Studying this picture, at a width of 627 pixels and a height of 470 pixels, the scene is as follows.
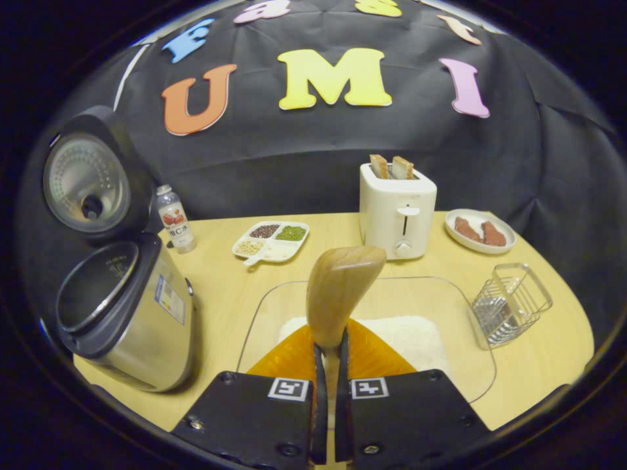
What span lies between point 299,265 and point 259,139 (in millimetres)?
481

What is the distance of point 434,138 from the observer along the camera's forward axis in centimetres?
54.3

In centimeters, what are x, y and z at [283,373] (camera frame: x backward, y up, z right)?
(-7.8, -7.4, -1.5)

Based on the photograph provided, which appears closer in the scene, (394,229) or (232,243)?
(394,229)

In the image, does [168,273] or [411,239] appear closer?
[168,273]

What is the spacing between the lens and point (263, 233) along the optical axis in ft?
1.705

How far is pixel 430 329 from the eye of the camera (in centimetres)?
23.5

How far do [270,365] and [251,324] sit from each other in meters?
0.227

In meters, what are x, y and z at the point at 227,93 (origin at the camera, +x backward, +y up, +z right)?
(-0.511, 0.543, -0.302)

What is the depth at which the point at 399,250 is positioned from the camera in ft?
1.187

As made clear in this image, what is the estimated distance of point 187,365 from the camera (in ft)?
0.560

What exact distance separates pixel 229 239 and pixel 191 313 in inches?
11.96

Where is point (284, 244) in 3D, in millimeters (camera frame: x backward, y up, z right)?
(-467, -24, -65)

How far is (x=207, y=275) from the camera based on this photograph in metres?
0.399

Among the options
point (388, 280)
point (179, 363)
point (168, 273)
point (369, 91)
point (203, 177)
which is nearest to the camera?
point (179, 363)

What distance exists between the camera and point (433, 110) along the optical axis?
49.5 cm

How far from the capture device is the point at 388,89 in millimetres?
489

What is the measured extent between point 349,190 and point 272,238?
325 millimetres

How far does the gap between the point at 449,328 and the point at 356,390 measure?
263mm

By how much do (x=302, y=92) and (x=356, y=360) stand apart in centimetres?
73.3

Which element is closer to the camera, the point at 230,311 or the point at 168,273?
the point at 168,273

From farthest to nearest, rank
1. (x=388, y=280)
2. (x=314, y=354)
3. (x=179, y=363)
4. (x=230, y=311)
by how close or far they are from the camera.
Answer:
(x=388, y=280) > (x=230, y=311) > (x=179, y=363) > (x=314, y=354)

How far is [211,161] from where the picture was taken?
2.059 ft
